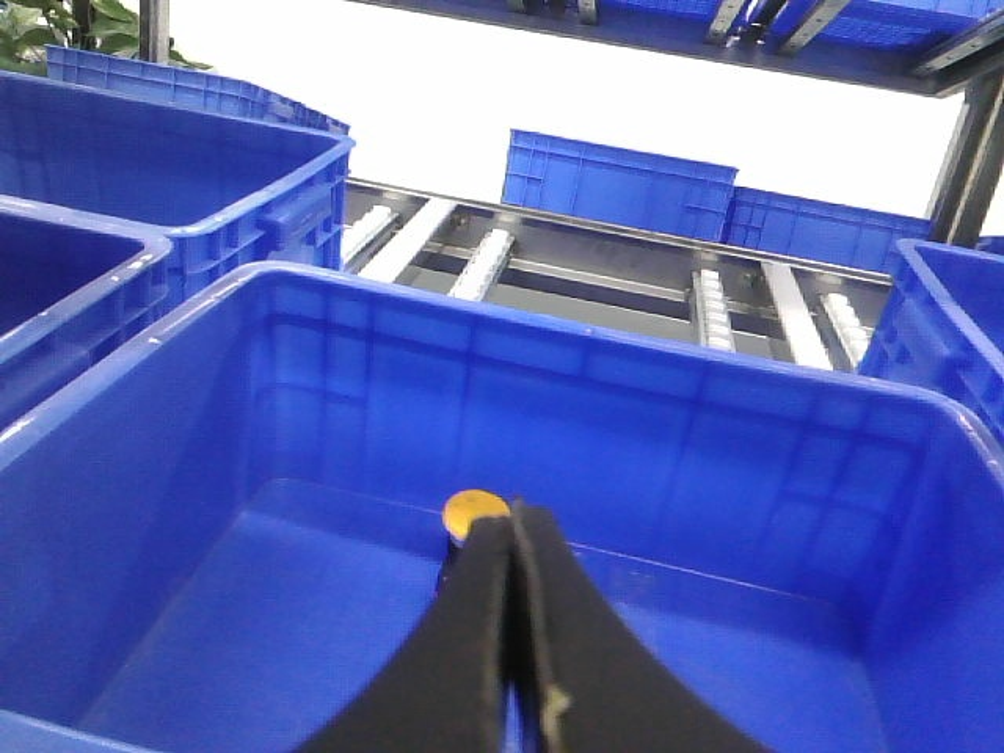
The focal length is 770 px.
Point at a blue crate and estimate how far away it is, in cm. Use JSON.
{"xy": [622, 187], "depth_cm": 147.1}
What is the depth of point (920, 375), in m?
0.608
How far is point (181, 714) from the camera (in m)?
0.378
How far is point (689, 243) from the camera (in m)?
1.127
